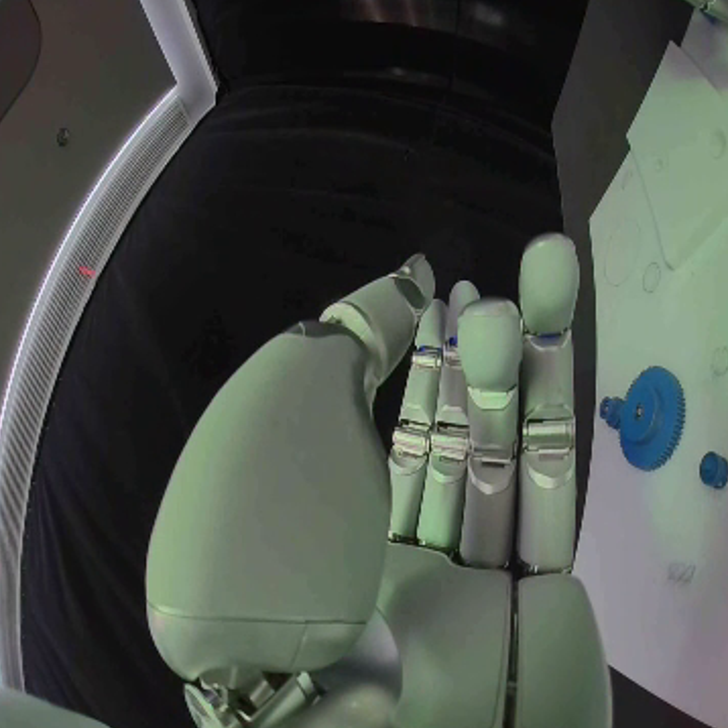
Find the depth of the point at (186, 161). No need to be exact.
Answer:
From the viewpoint of this photo, the point at (186, 161) is 111 cm away.
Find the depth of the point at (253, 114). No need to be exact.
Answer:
From the viewpoint of this photo, the point at (253, 114) is 110 cm away.
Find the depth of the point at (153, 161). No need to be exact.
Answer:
From the viewpoint of this photo, the point at (153, 161) is 114 cm away.
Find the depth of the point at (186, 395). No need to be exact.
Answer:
From the viewpoint of this photo, the point at (186, 395) is 66 cm away.
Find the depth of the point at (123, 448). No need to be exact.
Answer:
From the viewpoint of this photo, the point at (123, 448) is 65 cm away.
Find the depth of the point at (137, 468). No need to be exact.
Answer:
From the viewpoint of this photo, the point at (137, 468) is 62 cm away.
